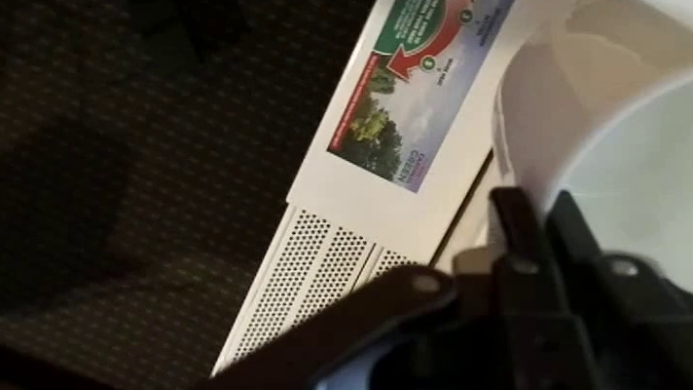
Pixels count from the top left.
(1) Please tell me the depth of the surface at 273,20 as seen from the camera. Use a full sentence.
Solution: The distance between the lens and the surface at 273,20 is 115.2 cm.
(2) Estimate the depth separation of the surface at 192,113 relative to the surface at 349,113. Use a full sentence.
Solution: The depth of the surface at 192,113 exceeds that of the surface at 349,113 by 69.9 cm.
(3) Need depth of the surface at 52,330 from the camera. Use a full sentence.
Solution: From the lens, the surface at 52,330 is about 140.1 cm away.
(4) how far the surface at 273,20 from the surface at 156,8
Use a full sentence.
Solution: The actual distance between the surface at 273,20 and the surface at 156,8 is close to 17.9 cm.
